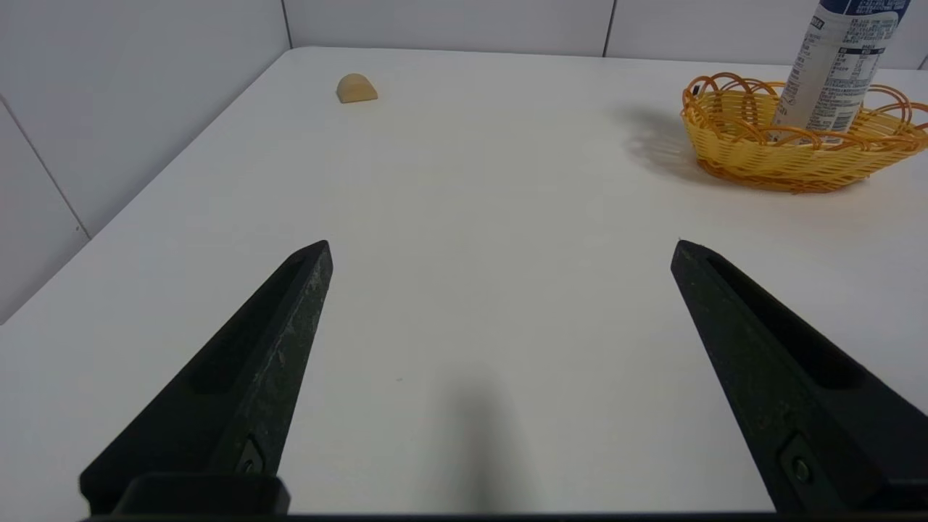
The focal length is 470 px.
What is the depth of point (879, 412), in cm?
7.1
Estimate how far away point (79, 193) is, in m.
0.289
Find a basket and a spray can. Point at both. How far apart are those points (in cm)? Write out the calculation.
Basket: pixel (768, 156), depth ~ 32.8 cm
Spray can: pixel (834, 69), depth ~ 31.4 cm
Offset in the image plane ~ 6.7 cm
Depth offset = 32.8 - 31.4 = 1.4 cm
Straight-line distance = sqrt(offset in the image plane**2 + depth offset**2) = sqrt(6.7**2 + 1.4**2) = 6.8 cm
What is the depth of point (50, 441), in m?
0.190
